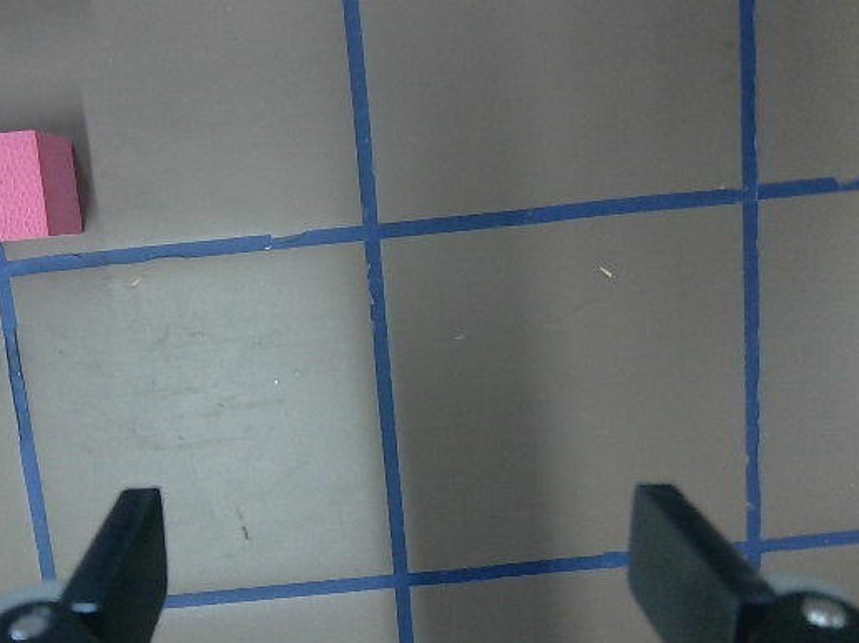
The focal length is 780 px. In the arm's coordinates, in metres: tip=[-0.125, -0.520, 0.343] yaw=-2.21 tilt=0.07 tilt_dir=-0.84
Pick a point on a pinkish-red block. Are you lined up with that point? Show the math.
Pinkish-red block: pixel (4, 185)
Spot straight below the gripper: (363, 300)
Error right in the picture ≈ -0.200 m
Error up in the picture ≈ 0.074 m
Picture right, in the arm's axes = (cos(yaw), sin(yaw)) = (cos(-2.21), sin(-2.21)) = (-0.597, -0.803)
Picture up, in the arm's axes = (-sin(yaw), cos(yaw)) = (0.803, -0.597)
Move = error right · picture right + error up · picture up = -0.200 · (-0.597, -0.803) + 0.074 · (0.803, -0.597) = (0.179, 0.116) m
Target = tip + move = (-0.125, -0.520) + (0.179, 0.116) = (0.054, -0.404) m
Distance to move = √(0.179² + 0.116²) = 0.213 m
Lined up (within 0.02 m)? 0.213 ≥ 0.02, so no
